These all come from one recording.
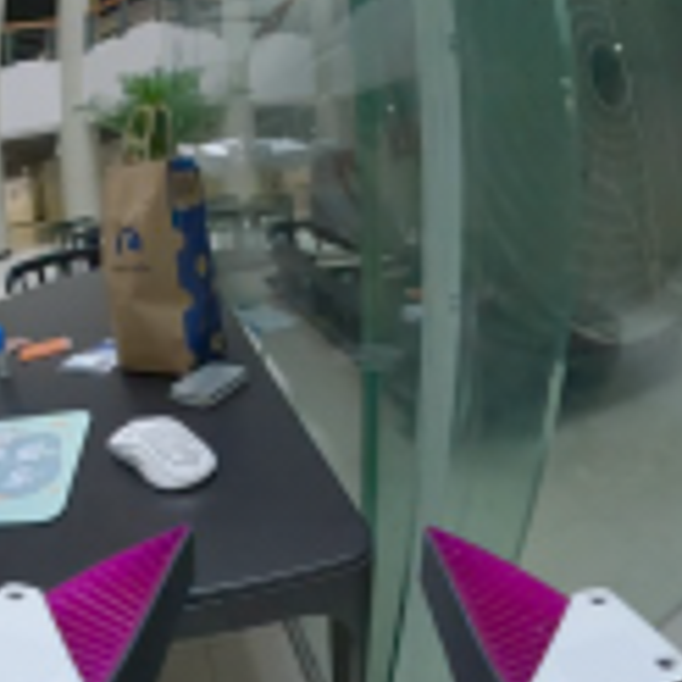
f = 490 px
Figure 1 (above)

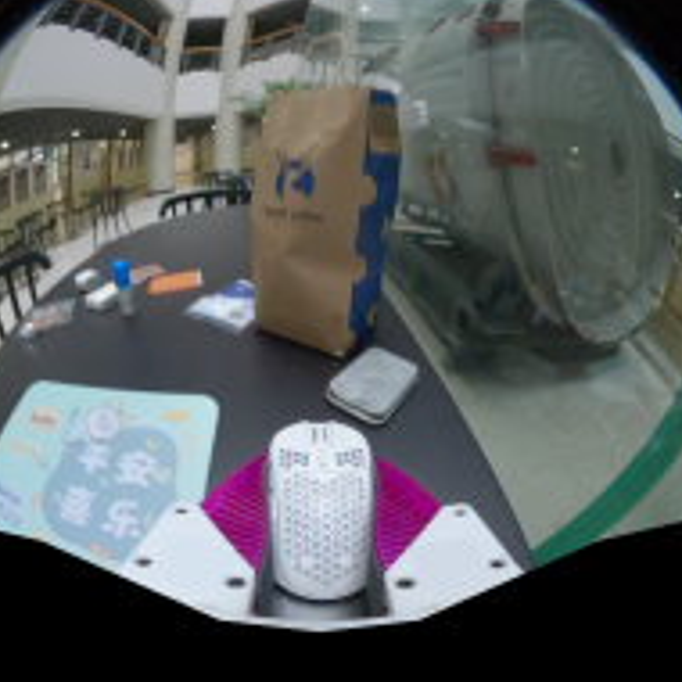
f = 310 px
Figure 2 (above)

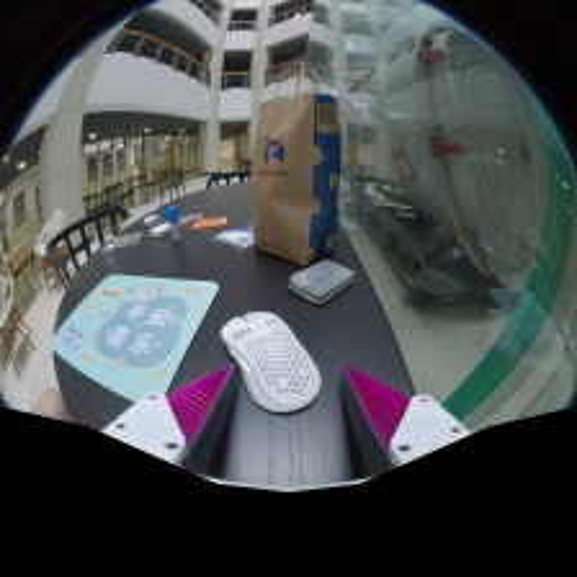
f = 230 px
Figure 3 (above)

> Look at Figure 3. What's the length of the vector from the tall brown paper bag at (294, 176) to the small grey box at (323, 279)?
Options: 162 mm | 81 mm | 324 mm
162 mm
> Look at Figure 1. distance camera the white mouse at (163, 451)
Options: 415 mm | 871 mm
415 mm
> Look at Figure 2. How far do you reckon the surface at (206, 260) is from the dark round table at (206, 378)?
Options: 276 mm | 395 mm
395 mm
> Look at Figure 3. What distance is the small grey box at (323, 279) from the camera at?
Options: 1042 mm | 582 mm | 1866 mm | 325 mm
325 mm
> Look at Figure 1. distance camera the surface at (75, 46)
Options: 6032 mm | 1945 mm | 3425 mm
6032 mm
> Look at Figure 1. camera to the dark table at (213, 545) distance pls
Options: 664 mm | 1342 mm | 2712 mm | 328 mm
328 mm
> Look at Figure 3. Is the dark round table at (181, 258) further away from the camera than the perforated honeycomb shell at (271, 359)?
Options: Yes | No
Yes
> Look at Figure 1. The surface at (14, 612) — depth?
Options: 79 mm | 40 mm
79 mm
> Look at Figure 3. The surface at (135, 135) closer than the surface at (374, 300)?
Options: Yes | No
No
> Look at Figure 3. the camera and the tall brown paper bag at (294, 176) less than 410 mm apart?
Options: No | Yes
Yes
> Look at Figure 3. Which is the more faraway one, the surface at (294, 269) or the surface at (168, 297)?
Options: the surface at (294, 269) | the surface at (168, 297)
the surface at (294, 269)
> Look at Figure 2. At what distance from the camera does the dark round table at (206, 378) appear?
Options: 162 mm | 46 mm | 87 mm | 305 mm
305 mm
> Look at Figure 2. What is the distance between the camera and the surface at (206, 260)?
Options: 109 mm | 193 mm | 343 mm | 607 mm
607 mm
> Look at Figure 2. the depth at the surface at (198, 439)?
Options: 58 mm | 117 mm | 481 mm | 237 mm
237 mm
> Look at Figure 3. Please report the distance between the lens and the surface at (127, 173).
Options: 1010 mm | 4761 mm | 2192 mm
4761 mm
